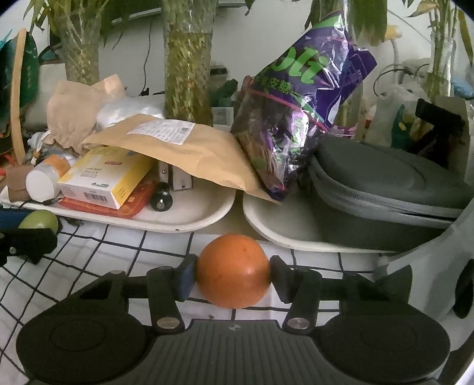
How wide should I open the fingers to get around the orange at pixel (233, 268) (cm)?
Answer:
4.2 centimetres.
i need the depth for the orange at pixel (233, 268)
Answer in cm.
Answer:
11.6 centimetres.
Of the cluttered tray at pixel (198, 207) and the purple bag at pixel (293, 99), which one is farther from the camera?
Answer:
The cluttered tray.
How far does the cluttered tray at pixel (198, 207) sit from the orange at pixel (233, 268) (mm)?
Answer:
127 millimetres.
